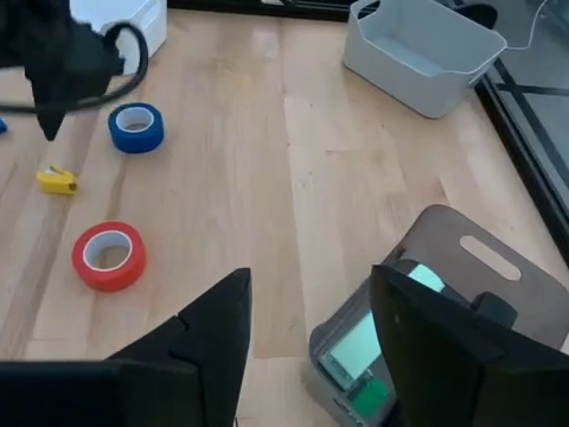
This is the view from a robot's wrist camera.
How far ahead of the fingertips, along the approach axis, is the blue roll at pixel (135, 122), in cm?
That'd be 37 cm.
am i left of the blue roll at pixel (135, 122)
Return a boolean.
False
